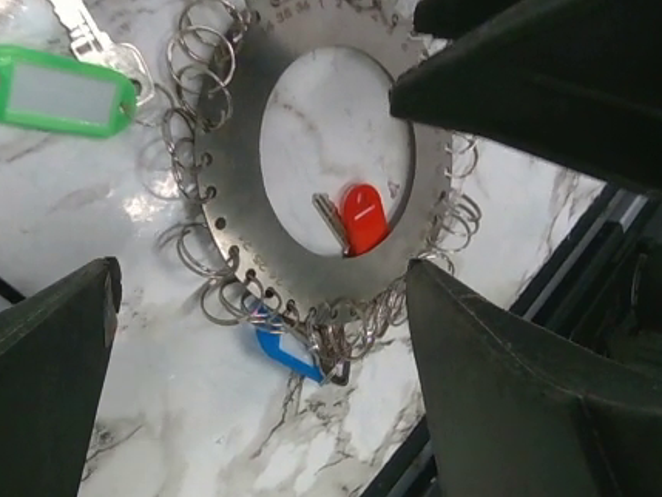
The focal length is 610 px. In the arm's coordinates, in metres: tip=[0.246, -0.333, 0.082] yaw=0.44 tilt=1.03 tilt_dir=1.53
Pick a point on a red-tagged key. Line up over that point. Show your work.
Red-tagged key: pixel (363, 215)
Going straight down, the gripper lands at: (146, 252)
Offset right in the picture ≈ 0.095 m
Offset up in the picture ≈ 0.010 m
Picture right, in the arm's axes = (cos(yaw), sin(yaw)) = (cos(0.44), sin(0.44)) = (0.905, 0.426)
Picture up, in the arm's axes = (-sin(yaw), cos(yaw)) = (-0.426, 0.905)
Move = offset right × picture right + offset up × picture up = 0.095 × (0.905, 0.426) + 0.010 × (-0.426, 0.905) = (0.082, 0.050) m
Target = tip + move = (0.246, -0.333) + (0.082, 0.050) = (0.328, -0.283) m
Distance to move = √(0.082² + 0.050²) = 0.096 m
Lined up already (within 0.02 m)? 0.096 ≥ 0.02, so no
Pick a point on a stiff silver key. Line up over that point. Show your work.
Stiff silver key: pixel (91, 45)
Going straight down, the gripper lands at: (146, 252)
Offset right in the picture ≈ -0.020 m
Offset up in the picture ≈ 0.066 m
Picture right, in the arm's axes = (cos(yaw), sin(yaw)) = (cos(0.44), sin(0.44)) = (0.905, 0.426)
Picture up, in the arm's axes = (-sin(yaw), cos(yaw)) = (-0.426, 0.905)
Move = offset right × picture right + offset up × picture up = -0.020 × (0.905, 0.426) + 0.066 × (-0.426, 0.905) = (-0.046, 0.051) m
Target = tip + move = (0.246, -0.333) + (-0.046, 0.051) = (0.200, -0.282) m
Distance to move = √((-0.046)² + 0.051²) = 0.069 m
Lined up already (within 0.02 m)? 0.069 ≥ 0.02, so no
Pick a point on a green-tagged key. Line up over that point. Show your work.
Green-tagged key: pixel (20, 87)
Going straight down, the gripper lands at: (146, 252)
Offset right in the picture ≈ -0.041 m
Offset up in the picture ≈ 0.050 m
Picture right, in the arm's axes = (cos(yaw), sin(yaw)) = (cos(0.44), sin(0.44)) = (0.905, 0.426)
Picture up, in the arm's axes = (-sin(yaw), cos(yaw)) = (-0.426, 0.905)
Move = offset right × picture right + offset up × picture up = -0.041 × (0.905, 0.426) + 0.050 × (-0.426, 0.905) = (-0.058, 0.028) m
Target = tip + move = (0.246, -0.333) + (-0.058, 0.028) = (0.188, -0.305) m
Distance to move = √((-0.058)² + 0.028²) = 0.064 m
Lined up already (within 0.02 m)? 0.064 ≥ 0.02, so no
